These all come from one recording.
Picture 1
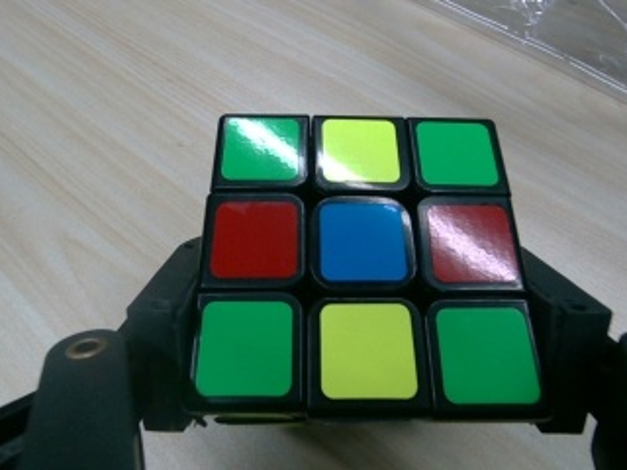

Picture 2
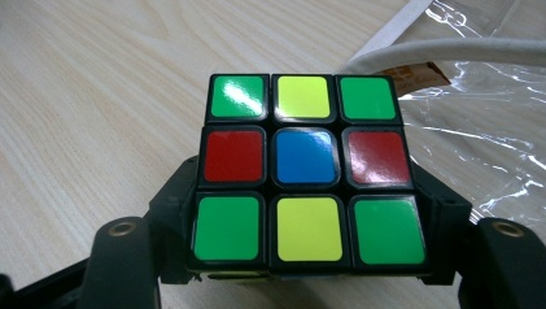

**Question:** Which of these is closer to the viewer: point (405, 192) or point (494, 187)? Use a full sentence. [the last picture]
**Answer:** Between point (405, 192) and point (494, 187), the one closer to the camera is point (405, 192).

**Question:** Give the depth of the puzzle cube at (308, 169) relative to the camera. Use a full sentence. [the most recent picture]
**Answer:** Relative to the camera, the puzzle cube at (308, 169) sits at a depth of 2.5 in.

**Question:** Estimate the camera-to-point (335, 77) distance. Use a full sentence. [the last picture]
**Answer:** The range from the camera to point (335, 77) is 2.9 in.

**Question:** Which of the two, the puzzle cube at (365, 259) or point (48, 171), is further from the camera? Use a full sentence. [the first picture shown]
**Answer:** Comparing the puzzle cube at (365, 259) with point (48, 171), the object at greater depth is point (48, 171).

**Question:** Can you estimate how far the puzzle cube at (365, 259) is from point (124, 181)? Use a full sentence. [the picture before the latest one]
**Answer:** The segment joining point (124, 181) and the puzzle cube at (365, 259) has a length of 5.4 in.

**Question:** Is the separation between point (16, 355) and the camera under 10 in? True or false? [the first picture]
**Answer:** true

